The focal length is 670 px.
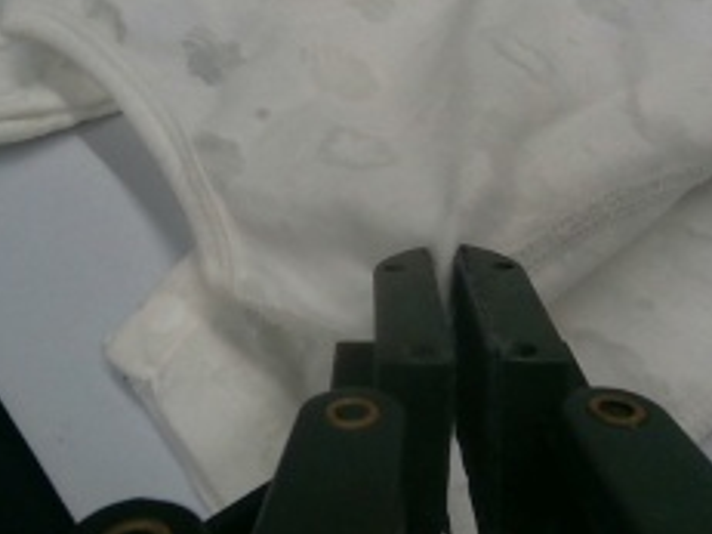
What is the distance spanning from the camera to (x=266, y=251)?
0.125 metres

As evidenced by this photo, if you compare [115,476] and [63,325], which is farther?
[63,325]

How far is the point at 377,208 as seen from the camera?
0.381ft

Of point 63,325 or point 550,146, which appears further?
point 63,325

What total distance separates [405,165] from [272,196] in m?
0.025

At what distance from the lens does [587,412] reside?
7.0 centimetres

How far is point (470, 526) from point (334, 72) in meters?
0.099

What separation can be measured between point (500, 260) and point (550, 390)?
29 millimetres

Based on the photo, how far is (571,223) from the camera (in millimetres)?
126

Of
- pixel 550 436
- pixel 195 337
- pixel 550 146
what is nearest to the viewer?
pixel 550 436

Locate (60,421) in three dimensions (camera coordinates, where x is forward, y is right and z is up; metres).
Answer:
(0.152, -0.066, -0.035)

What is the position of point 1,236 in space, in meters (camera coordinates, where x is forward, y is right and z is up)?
(0.180, -0.094, 0.008)

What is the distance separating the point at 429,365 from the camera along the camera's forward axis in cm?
7.7

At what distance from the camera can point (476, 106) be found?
0.424ft

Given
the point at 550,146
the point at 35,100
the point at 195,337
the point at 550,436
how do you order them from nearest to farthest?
the point at 550,436 < the point at 550,146 < the point at 195,337 < the point at 35,100

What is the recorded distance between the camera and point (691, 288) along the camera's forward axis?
0.145 meters

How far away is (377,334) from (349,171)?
47 millimetres

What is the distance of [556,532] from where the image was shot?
7.3 centimetres

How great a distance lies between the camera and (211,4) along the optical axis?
177mm

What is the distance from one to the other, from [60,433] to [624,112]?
5.46 inches

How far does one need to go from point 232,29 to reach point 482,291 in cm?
11.4

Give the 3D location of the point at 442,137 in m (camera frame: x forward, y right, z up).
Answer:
(0.127, 0.017, 0.025)

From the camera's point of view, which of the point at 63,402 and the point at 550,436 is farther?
the point at 63,402
